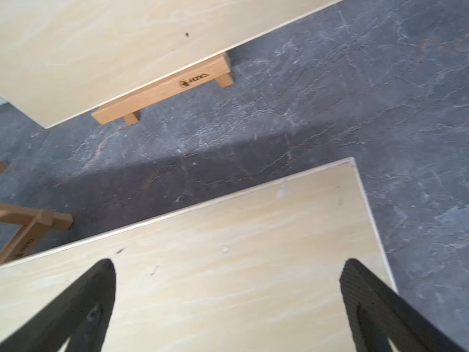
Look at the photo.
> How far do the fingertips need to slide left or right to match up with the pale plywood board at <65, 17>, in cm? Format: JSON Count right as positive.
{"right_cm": -17.6}
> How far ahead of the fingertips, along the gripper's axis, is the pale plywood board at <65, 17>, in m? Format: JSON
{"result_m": 0.216}
